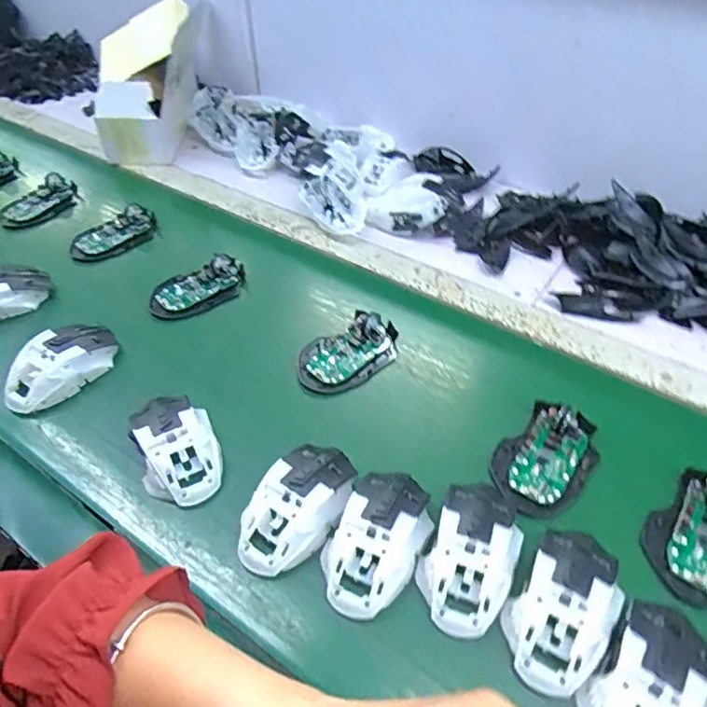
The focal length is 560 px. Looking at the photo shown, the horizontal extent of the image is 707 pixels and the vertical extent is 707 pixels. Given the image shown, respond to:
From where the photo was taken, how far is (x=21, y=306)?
0.624 metres

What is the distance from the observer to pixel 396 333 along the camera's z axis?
59.5cm

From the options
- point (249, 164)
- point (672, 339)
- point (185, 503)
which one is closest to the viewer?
point (185, 503)

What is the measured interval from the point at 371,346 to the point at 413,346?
0.148 feet

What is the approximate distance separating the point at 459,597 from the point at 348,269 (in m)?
0.405

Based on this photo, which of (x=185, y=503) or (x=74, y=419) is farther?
(x=74, y=419)

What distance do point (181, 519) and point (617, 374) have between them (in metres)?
0.444

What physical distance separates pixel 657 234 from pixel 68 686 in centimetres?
71.1

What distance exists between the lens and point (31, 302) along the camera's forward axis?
0.628 m

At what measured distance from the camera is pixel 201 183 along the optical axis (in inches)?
32.91

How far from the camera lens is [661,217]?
67.1 centimetres

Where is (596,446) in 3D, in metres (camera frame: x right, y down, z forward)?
(0.220, 0.084, 0.502)

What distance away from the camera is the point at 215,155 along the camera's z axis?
0.909 meters

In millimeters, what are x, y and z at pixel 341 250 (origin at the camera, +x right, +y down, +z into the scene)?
(-15, -132, 710)

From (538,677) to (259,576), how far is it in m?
0.204

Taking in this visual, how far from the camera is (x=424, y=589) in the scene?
400 mm

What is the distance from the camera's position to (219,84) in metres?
1.025

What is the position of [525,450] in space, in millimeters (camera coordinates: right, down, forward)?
(151, 85, 487)

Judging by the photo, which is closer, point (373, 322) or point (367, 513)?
point (367, 513)

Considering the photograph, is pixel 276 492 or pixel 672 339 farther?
pixel 672 339

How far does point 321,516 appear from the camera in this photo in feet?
1.402

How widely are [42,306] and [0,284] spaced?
4.8 cm

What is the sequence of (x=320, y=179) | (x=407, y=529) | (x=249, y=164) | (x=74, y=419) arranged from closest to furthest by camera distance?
(x=407, y=529)
(x=74, y=419)
(x=320, y=179)
(x=249, y=164)
